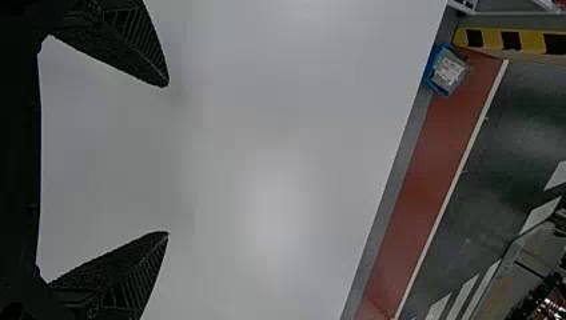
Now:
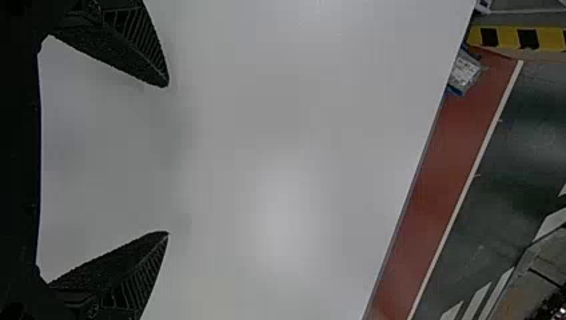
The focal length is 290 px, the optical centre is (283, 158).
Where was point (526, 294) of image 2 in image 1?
[512, 285]
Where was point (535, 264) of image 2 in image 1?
[521, 257]
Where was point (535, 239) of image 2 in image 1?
[521, 232]
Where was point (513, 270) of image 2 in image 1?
[500, 262]
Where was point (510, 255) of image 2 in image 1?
[497, 248]
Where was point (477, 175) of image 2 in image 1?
[464, 171]
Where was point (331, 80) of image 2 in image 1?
[306, 97]
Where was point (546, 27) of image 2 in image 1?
[528, 29]
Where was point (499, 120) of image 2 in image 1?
[486, 118]
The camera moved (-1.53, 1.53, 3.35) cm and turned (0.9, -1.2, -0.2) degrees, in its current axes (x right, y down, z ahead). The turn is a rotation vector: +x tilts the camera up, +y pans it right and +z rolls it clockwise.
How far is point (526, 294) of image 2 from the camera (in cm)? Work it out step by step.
In image 1: (512, 285)
Lens distortion: small
With the camera's turn undone = (512, 285) rotated by (-0.9, 1.2, 0.2) degrees = (523, 294)
Shift in x = 523 - 526 = -3 px, too small to triangulate
Depth ~ 616.8 cm
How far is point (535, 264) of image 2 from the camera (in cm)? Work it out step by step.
In image 1: (521, 257)
Lens distortion: small
With the camera's turn undone = (521, 257) rotated by (-0.9, 1.2, 0.2) degrees = (532, 265)
Shift in x = 532 - 535 = -3 px, too small to triangulate
Depth ~ 534.5 cm
